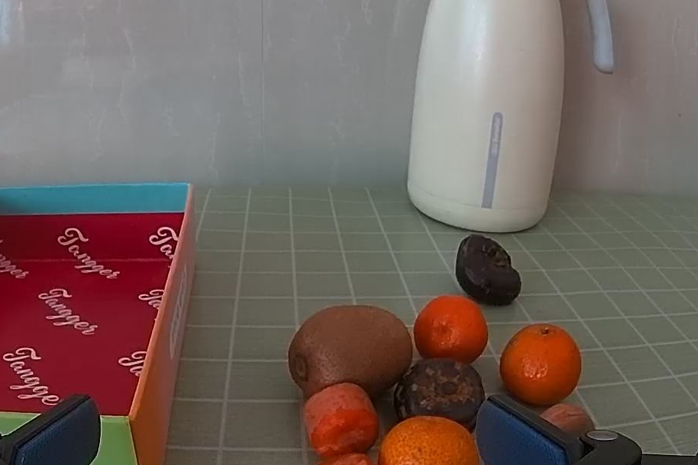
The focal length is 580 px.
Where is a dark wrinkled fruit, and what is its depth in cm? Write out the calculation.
Position in the image: (484, 269)
Opposite edges: (459, 245), (514, 300)
Size in the image = sqrt((514 - 459)^2 + (300 - 245)^2) = 78 px
True size ≈ 5.1 cm
Depth = focal length * true size / size in the image = 580 * 5.1 / 78 = 37.9 cm
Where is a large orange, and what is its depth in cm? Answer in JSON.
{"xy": [429, 456], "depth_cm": 20.1}
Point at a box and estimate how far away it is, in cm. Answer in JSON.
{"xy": [31, 297], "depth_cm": 35.3}
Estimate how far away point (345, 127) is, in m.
0.559
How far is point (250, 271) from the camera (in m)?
0.401
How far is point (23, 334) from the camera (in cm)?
31.6
